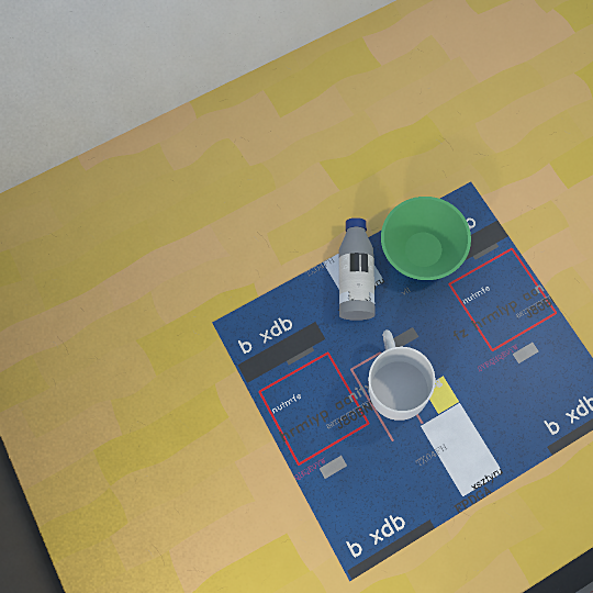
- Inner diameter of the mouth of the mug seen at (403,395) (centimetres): 7.8
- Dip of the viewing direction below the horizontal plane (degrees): 72
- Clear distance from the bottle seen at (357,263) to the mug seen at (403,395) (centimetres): 3.3
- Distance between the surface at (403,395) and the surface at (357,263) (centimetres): 19.0
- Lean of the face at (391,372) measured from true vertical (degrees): 90
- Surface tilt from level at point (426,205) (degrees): 59
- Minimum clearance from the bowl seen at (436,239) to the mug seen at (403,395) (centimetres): 8.0
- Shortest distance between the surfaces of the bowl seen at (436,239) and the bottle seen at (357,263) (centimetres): 1.8
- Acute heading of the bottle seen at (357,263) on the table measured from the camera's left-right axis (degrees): 89
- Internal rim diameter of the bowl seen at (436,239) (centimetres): 11.5
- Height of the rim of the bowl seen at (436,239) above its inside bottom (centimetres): 4.7
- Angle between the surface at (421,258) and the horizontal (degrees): 0
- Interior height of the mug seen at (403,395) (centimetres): 8.2
